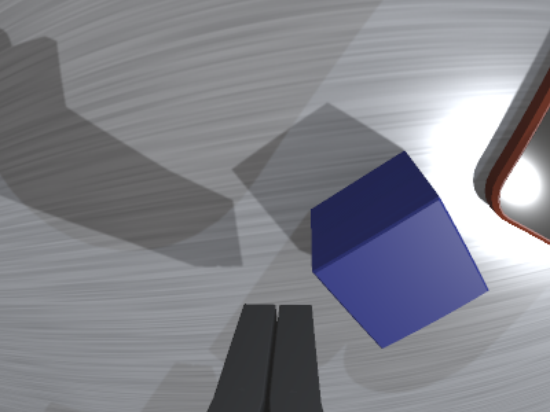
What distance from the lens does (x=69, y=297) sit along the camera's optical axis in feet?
0.437

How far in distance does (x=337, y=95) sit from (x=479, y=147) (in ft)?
0.143

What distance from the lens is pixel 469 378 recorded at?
139mm

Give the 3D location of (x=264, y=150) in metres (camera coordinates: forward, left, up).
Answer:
(0.101, 0.003, 0.015)

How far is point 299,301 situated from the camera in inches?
4.86

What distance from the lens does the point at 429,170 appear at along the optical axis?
0.100 m

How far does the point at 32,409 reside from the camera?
0.608 ft

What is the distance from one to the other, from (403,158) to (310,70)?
0.033 meters

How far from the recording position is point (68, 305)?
0.135 m

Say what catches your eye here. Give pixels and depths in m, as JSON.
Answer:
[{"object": "cube", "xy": [392, 253], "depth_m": 0.076}]

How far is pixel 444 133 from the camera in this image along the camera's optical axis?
0.095 m

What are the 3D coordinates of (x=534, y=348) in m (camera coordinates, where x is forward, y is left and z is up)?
(0.130, -0.112, -0.064)

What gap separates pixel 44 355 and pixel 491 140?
0.208 m

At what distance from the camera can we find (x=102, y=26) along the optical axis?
89 mm
